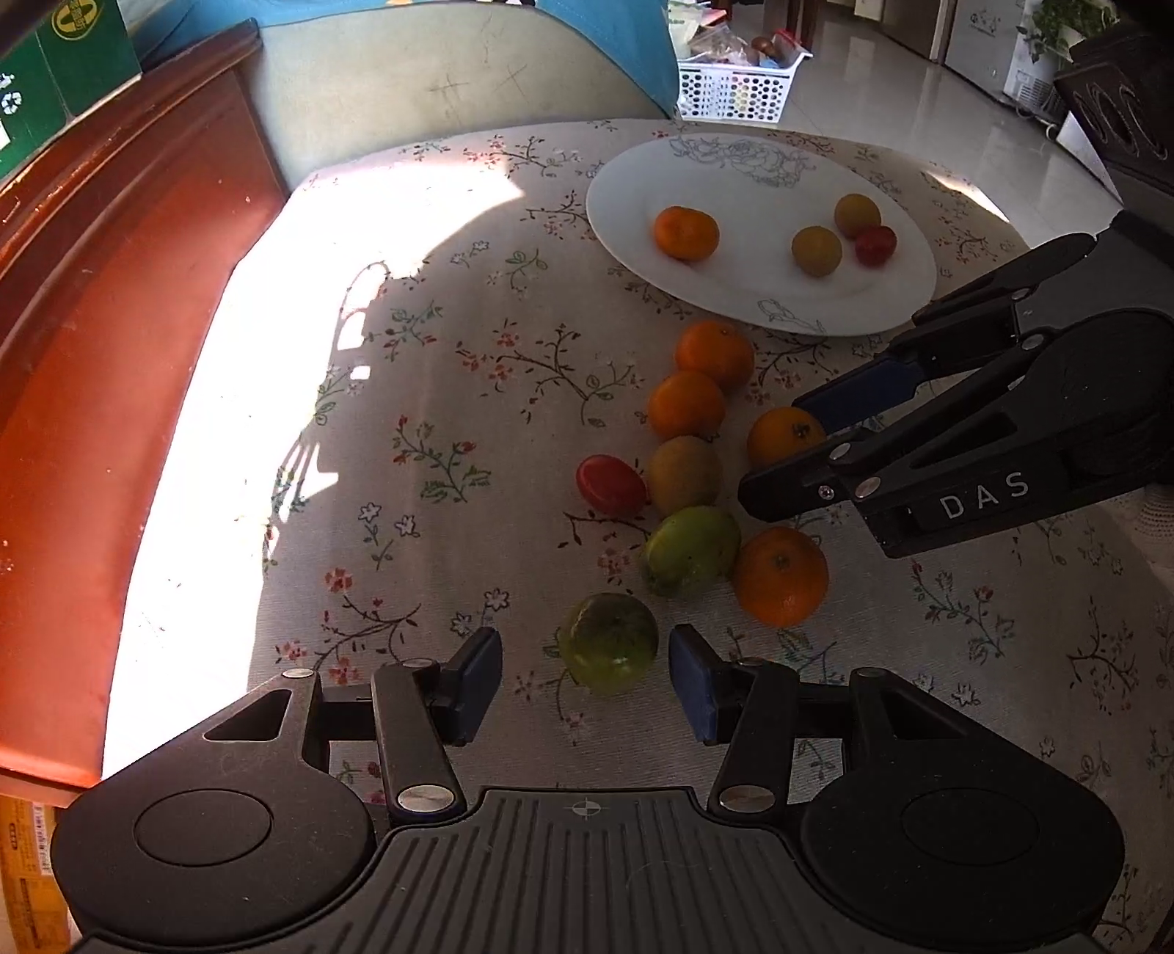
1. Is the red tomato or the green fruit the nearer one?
The green fruit.
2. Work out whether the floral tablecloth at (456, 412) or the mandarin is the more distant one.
The floral tablecloth.
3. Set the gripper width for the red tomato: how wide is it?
2.7 cm.
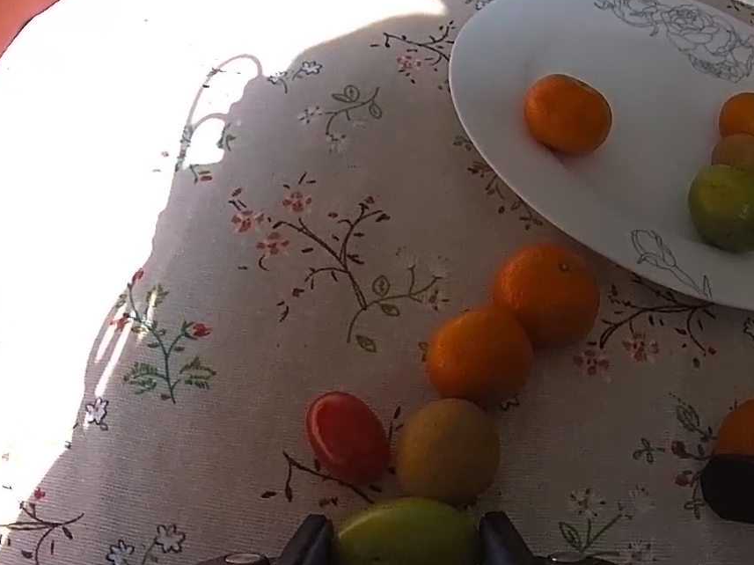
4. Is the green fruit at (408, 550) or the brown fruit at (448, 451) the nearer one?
The green fruit.
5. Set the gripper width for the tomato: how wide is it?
1.9 cm.
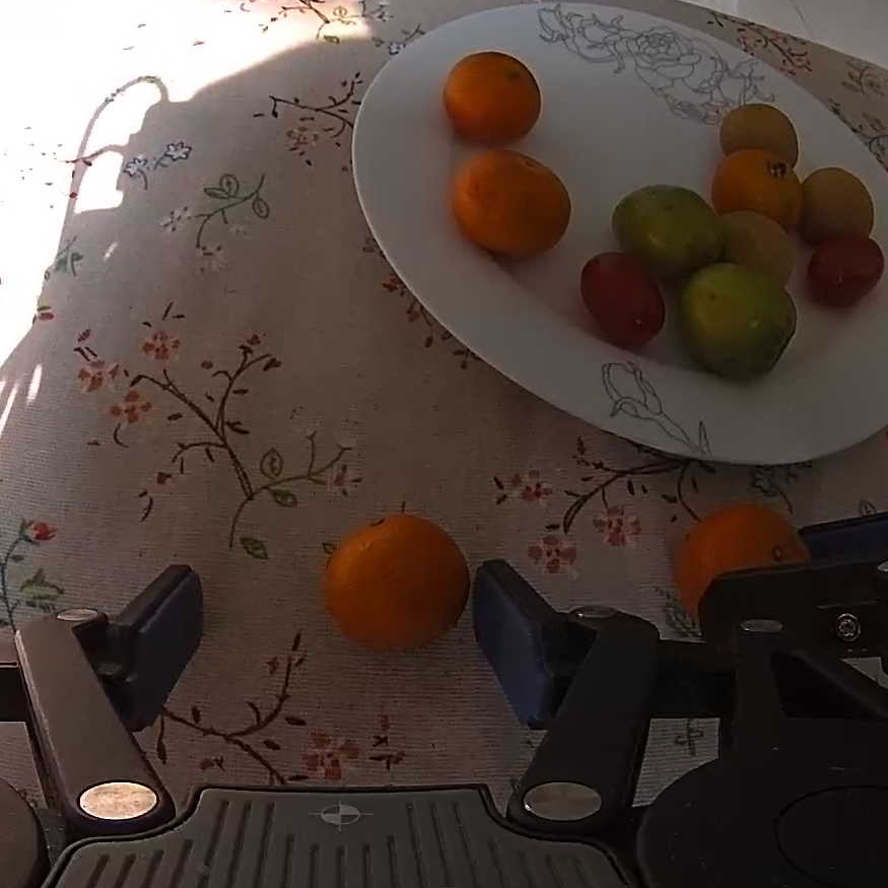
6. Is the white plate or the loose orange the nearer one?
The loose orange.
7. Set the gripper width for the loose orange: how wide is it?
3.0 cm.
